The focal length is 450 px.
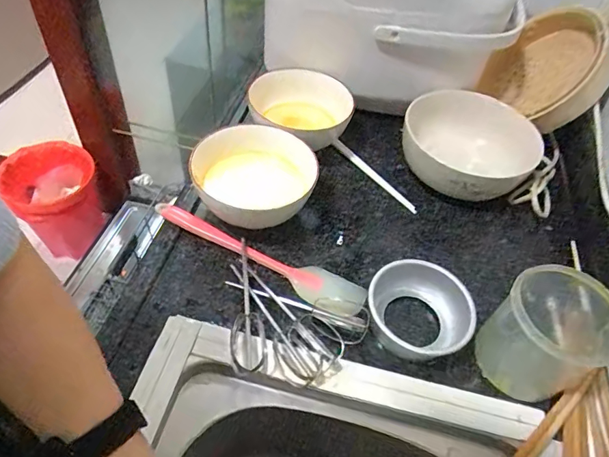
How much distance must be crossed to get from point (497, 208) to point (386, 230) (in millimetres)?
169

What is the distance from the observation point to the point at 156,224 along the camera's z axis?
1.242m

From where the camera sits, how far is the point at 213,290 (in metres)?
0.510

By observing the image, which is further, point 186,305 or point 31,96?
point 31,96

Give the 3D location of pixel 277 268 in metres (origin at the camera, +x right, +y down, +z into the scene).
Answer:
(-0.032, 0.048, 0.529)

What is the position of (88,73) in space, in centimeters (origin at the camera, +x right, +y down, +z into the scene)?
(-57.3, -41.1, 119.3)

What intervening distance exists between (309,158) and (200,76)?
72.8 centimetres

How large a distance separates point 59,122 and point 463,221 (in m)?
1.135

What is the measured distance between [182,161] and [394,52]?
85.6cm

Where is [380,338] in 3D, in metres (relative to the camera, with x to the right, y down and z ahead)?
(0.081, 0.118, 0.482)

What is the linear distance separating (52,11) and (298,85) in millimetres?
738

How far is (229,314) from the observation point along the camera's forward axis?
1.619ft

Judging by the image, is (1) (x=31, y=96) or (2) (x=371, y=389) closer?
(2) (x=371, y=389)

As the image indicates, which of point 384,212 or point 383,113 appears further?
point 383,113

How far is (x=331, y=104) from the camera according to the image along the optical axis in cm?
67.2

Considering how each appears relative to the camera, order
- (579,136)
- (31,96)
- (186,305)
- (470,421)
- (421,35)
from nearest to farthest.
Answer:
(470,421) < (186,305) < (421,35) < (579,136) < (31,96)

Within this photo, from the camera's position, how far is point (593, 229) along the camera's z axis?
1.874 feet

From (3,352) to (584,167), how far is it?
0.729m

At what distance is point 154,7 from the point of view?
1.209 metres

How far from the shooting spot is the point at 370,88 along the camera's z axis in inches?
30.77

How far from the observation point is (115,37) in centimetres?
132.8

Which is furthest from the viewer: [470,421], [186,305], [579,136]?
[579,136]

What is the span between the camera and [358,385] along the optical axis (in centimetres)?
45.6
